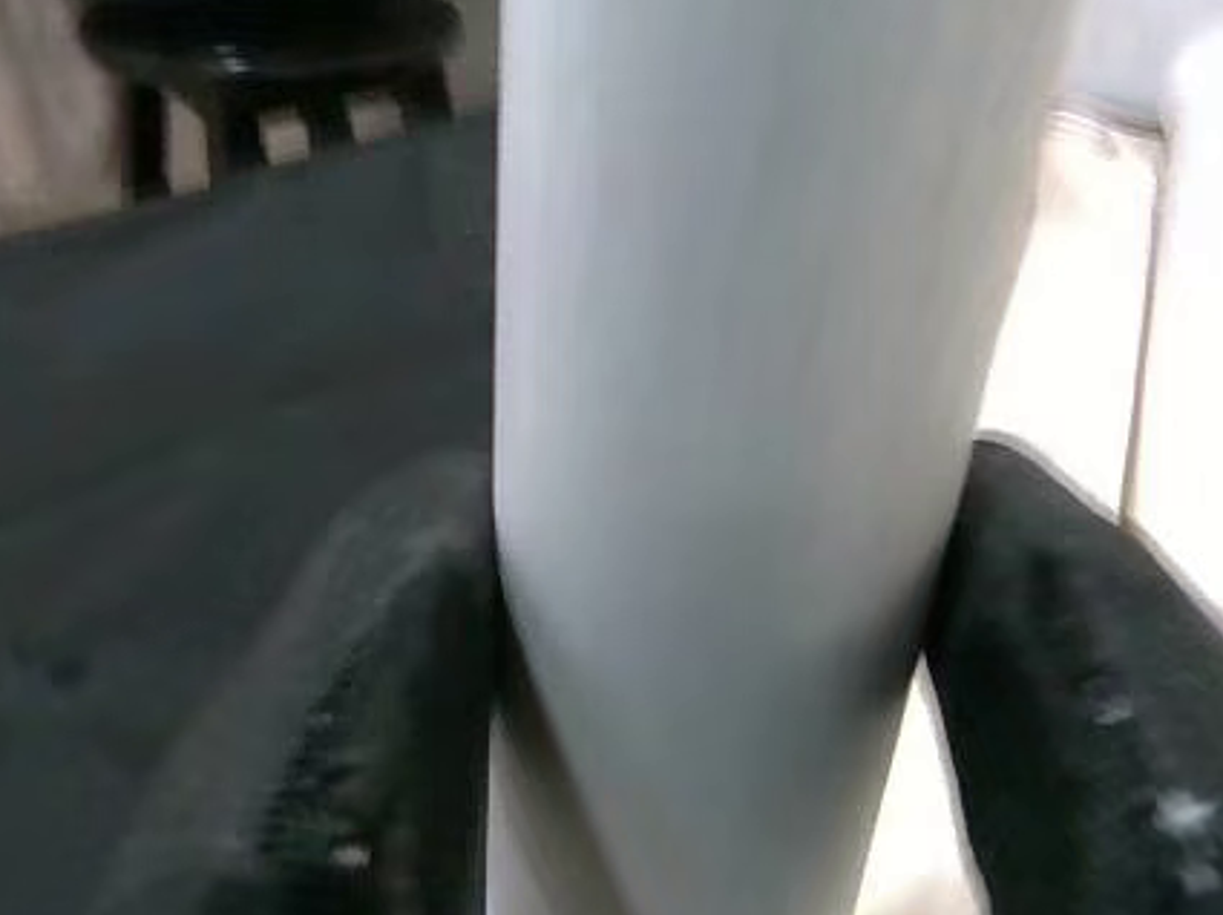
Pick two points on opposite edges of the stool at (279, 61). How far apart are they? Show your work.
Physical size ~ 24.3 cm
Opposite edges: (119, 103), (456, 15)
Size in the image = sqrt((456 - 119)**2 + (103 - 15)**2) = 348 px
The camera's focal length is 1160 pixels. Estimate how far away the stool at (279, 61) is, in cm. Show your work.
Depth = focal length * physical size / size in the image = 1160 * 24.3 / 348 = 81.0 cm
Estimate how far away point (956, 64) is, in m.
0.06
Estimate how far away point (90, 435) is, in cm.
31.5
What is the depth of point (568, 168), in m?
0.07
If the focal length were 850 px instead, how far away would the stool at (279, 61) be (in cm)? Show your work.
Depth = focal length * physical size / size in the image = 850 * 24.3 / 348 = 59.4 cm
